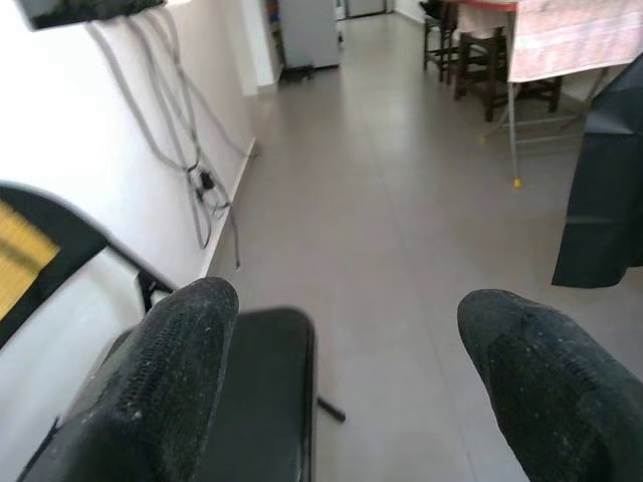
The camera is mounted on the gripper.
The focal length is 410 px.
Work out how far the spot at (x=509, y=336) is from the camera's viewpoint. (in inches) About 3.1 inches
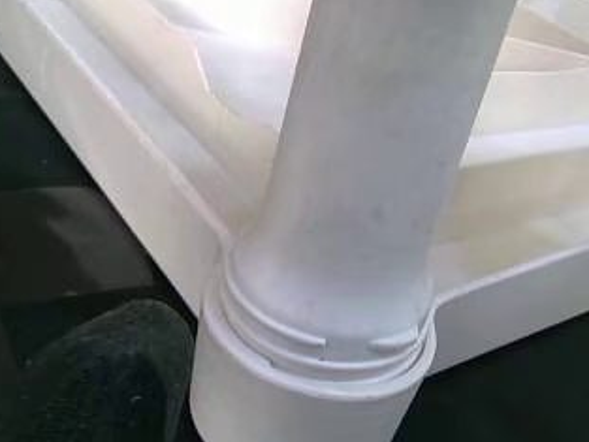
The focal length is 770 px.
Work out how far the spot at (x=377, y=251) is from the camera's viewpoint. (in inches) About 5.5 inches
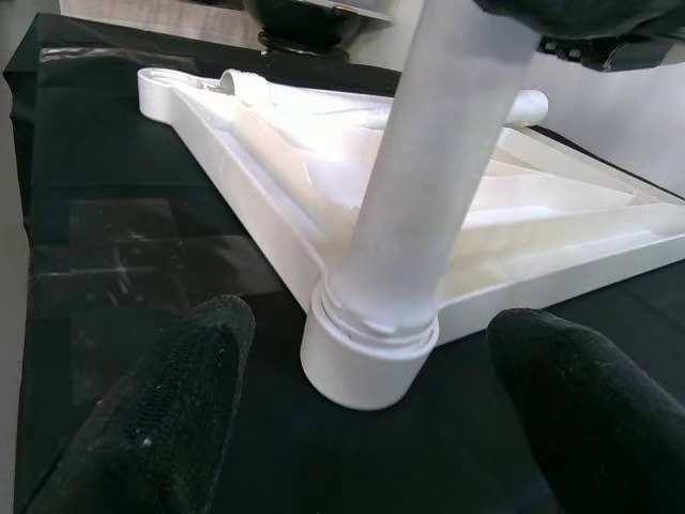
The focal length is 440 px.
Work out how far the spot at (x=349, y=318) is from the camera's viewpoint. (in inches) About 6.0 inches
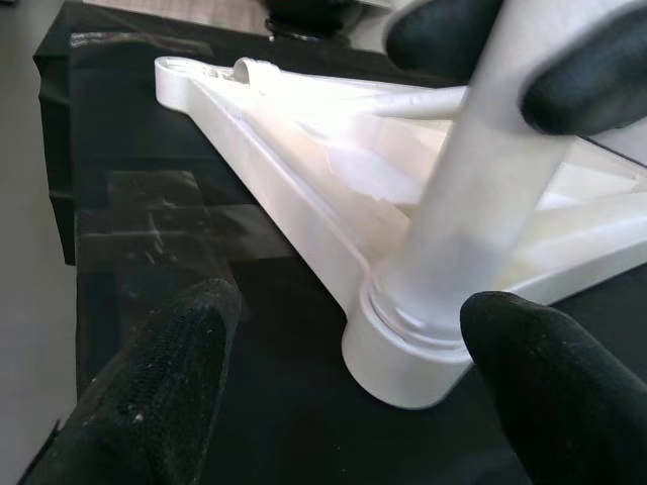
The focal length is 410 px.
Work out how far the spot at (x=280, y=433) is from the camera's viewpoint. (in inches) About 5.4 inches
